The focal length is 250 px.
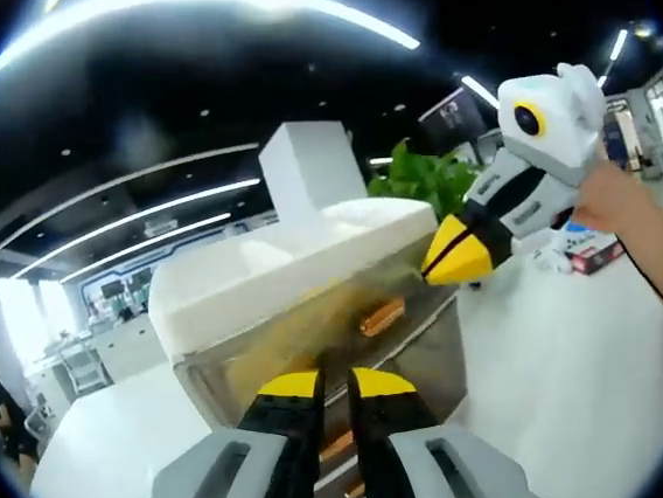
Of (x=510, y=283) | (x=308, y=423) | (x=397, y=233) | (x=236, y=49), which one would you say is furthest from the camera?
(x=236, y=49)

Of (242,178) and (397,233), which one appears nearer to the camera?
(397,233)

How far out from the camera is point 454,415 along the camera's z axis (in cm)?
20.3

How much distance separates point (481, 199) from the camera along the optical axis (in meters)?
0.156

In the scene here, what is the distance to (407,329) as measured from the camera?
0.170 metres

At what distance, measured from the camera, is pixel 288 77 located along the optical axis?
228.8cm

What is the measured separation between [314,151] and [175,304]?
10.733 feet

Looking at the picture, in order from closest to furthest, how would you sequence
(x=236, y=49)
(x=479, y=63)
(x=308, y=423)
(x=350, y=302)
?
1. (x=308, y=423)
2. (x=350, y=302)
3. (x=236, y=49)
4. (x=479, y=63)

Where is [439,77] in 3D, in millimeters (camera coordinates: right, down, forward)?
(1640, -2622, 2858)

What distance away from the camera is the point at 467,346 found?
315 millimetres

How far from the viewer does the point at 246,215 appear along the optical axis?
503.2 centimetres

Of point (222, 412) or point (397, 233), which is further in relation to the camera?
point (397, 233)

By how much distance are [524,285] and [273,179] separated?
354.7cm

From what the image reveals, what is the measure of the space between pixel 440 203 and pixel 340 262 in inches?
14.93

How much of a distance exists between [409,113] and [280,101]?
2391 mm

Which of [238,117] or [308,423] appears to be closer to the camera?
[308,423]

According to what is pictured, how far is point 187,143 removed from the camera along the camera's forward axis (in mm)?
2586

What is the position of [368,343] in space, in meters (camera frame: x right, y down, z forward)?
(0.023, 0.059, 0.148)

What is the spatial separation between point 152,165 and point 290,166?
1.938m

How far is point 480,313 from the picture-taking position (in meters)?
0.385

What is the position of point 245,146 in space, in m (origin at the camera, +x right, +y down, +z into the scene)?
(-1.287, -1.535, 3.345)

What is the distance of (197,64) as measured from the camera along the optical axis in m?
1.541

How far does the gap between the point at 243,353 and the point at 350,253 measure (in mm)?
85
